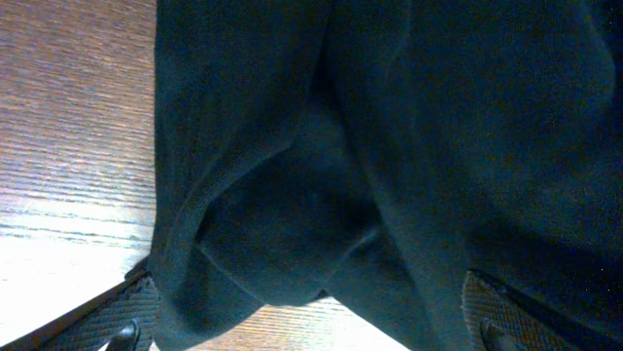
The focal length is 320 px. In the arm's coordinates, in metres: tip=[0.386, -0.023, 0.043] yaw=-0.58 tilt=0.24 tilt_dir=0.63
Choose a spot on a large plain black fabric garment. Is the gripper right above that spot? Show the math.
Large plain black fabric garment: pixel (387, 132)
Spot straight below the gripper: (301, 226)
Offset right in the picture ≈ 0.038 m
Offset up in the picture ≈ 0.043 m
Picture right, in the arm's axes = (cos(yaw), sin(yaw)) = (cos(-0.58), sin(-0.58)) = (0.836, -0.548)
Picture up, in the arm's axes = (-sin(yaw), cos(yaw)) = (0.548, 0.836)
Move = offset right * picture right + offset up * picture up = 0.038 * (0.836, -0.548) + 0.043 * (0.548, 0.836) = (0.055, 0.015) m
Goal = tip + move = (0.386, -0.023) + (0.055, 0.015) = (0.441, -0.008) m
Length of the move = sqrt(0.055^2 + 0.015^2) = 0.057 m
Lined up (within 0.02 m)? 0.057 >= 0.02, so no
